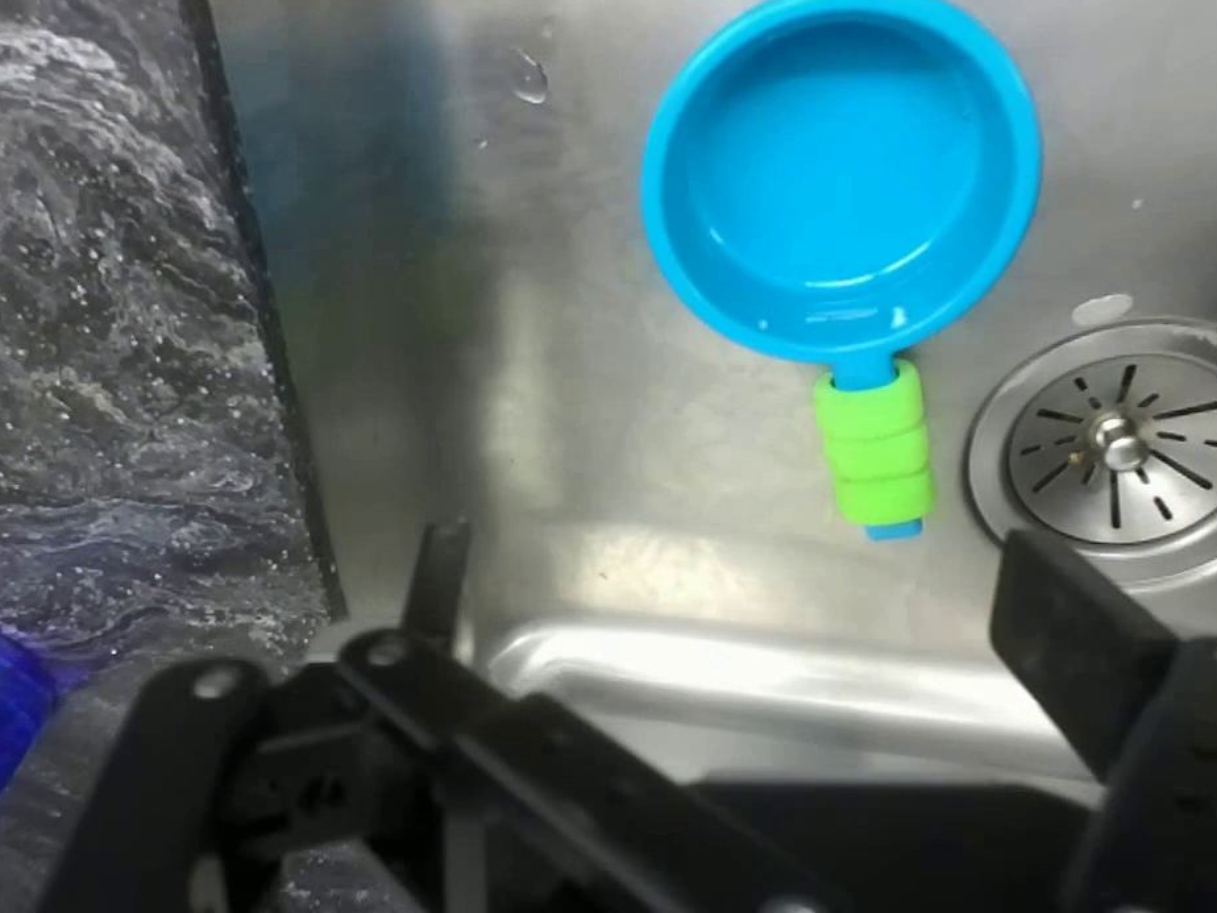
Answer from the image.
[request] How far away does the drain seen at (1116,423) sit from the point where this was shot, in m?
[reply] About 0.37m
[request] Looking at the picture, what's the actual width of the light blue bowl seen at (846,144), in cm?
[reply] About 12cm
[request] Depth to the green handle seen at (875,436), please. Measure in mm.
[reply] About 344mm
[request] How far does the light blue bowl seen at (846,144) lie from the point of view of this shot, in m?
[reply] About 0.33m
